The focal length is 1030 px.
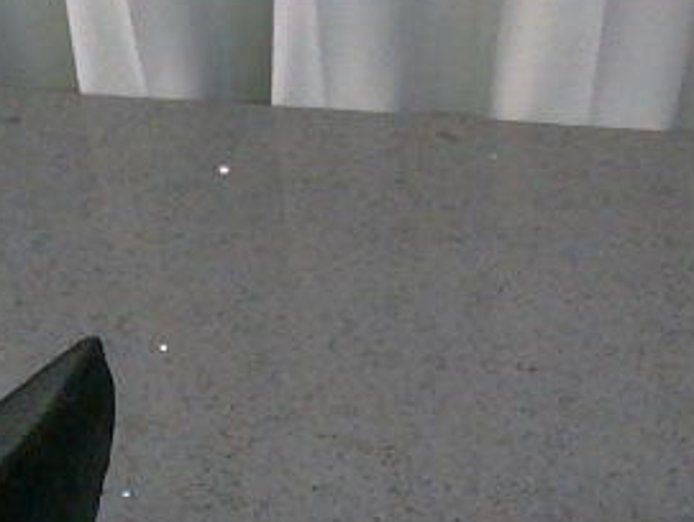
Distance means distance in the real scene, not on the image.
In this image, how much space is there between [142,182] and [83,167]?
0.043 meters

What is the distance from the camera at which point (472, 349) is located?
0.492 metres

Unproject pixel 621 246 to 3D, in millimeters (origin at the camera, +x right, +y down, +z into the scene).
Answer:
(150, -8, 552)

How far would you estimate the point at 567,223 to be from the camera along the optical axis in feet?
1.878

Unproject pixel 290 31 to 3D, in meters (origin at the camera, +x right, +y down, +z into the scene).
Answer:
(-0.035, -0.145, 0.642)

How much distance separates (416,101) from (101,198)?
0.216 meters

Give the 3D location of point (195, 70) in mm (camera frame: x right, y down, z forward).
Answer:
(-101, -129, 691)

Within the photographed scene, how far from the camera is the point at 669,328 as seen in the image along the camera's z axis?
1.626 ft

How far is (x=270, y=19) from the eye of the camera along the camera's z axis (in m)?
0.676

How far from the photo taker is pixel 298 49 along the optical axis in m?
0.650

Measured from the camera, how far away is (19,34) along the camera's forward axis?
71.4cm

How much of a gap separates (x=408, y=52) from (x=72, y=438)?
1.921 ft

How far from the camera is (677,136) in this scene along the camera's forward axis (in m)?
0.648

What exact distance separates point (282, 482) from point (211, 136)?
0.294m

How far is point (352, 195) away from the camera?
23.81 inches

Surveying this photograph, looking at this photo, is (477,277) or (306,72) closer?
(477,277)

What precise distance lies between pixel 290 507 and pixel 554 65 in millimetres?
339

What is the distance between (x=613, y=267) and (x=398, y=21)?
0.213m

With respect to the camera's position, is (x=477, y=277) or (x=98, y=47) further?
(x=98, y=47)

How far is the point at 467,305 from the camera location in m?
0.516
